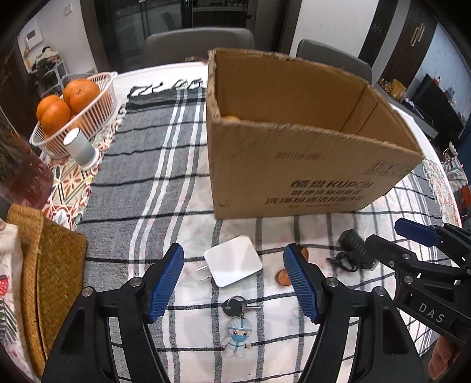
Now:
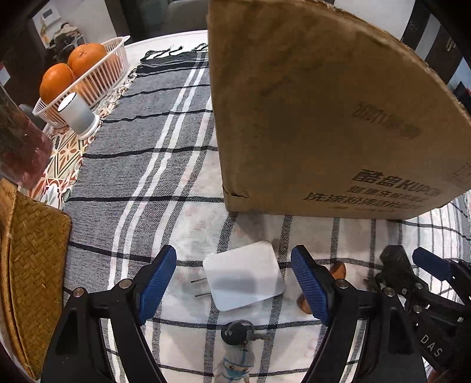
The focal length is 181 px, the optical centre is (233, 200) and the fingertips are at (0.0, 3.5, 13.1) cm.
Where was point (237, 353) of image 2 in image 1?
[237, 320]
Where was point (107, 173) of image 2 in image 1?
[116, 198]
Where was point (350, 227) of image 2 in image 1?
[309, 221]
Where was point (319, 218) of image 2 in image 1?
[283, 217]
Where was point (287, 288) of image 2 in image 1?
[266, 269]
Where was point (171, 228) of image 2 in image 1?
[176, 235]
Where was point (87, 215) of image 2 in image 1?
[102, 234]
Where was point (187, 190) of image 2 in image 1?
[184, 207]
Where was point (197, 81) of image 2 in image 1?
[180, 118]
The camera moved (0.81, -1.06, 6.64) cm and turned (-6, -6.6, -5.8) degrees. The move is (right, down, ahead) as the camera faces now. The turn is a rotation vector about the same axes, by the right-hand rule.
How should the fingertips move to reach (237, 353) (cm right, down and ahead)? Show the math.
Same point in image 1: (237, 320)
Lens distortion: too large to triangulate
Estimated depth: about 11.9 cm
Right of the camera: about 0.4 cm
Down from the camera: about 13.7 cm
From the fingertips = (right, down, depth) - fingertips = (0.4, 13.7, 11.9) - (0.0, 3.5, 13.1) = (0.4, 10.2, -1.2) cm
Would closing now pinch that exact spot? no
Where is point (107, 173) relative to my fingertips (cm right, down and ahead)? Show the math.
Same point in image 1: (116, 198)
Lens distortion: too large to triangulate
Estimated depth: about 17.8 cm
Right of the camera: about -15.3 cm
Down from the camera: about -3.3 cm
From the fingertips = (right, down, depth) - fingertips = (-15.3, -3.3, 17.8) - (0.0, 3.5, 13.1) = (-15.3, -6.8, 4.7) cm
Would closing now pinch that exact spot? no
